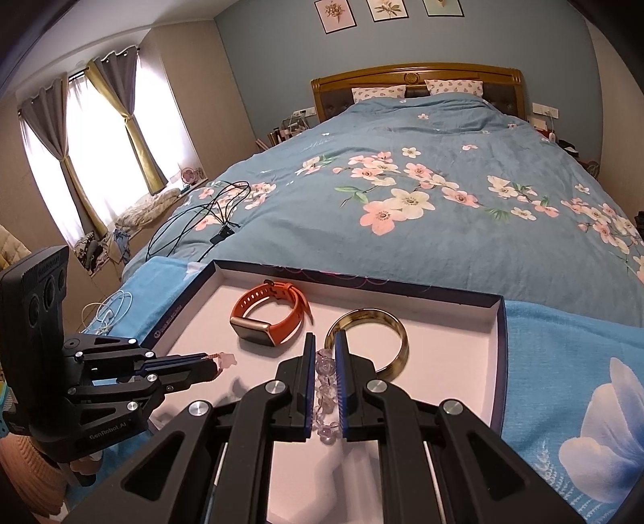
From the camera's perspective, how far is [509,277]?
26.8 centimetres

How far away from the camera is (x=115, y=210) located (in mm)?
1649

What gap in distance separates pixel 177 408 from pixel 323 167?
2.061 ft

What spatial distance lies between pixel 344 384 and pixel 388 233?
1.082 ft

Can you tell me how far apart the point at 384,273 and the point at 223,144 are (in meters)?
2.56

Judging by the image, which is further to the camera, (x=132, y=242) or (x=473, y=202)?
(x=132, y=242)

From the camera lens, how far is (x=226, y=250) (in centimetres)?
48.5

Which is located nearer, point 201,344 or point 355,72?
point 201,344

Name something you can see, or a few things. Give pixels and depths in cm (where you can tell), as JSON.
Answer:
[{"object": "pink butterfly hair clip", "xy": [226, 359], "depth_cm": 17.0}, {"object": "light blue cloth", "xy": [572, 363]}, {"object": "orange smartwatch", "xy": [270, 319]}, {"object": "shallow white-lined box", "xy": [455, 335], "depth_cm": 16.5}, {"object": "clear bead bracelet", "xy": [326, 387]}, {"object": "mottled brown bangle", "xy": [397, 343]}]

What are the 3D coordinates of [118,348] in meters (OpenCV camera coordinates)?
(-0.159, 0.054, 0.137)

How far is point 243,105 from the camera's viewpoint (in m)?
2.20

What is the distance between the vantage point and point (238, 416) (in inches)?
2.51

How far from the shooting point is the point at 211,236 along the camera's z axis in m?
0.66

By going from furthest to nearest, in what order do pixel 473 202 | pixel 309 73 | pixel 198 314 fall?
pixel 309 73
pixel 473 202
pixel 198 314

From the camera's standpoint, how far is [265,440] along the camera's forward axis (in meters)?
0.06

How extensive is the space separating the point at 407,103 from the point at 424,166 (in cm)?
118.6

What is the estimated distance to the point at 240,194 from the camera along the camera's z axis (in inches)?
33.86

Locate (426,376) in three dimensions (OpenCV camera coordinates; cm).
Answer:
(7.0, 6.6, 15.0)
